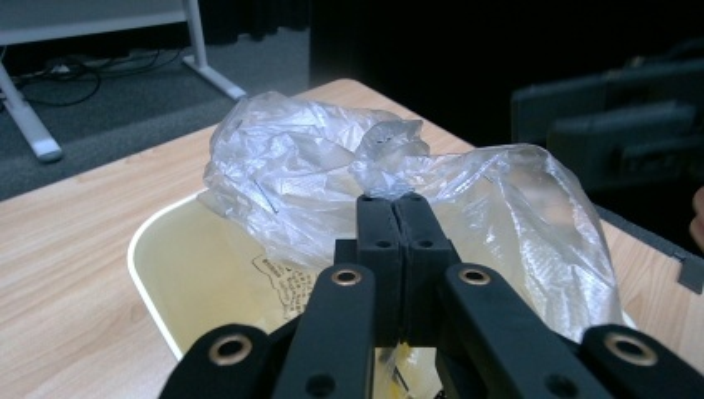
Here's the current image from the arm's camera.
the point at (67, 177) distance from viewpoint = 1189mm
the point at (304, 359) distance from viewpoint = 52mm
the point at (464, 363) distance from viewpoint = 69mm
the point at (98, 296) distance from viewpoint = 271mm
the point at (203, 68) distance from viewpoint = 1763mm
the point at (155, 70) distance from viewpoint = 1763mm
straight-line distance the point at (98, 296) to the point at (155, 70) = 1826mm
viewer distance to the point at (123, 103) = 1527mm
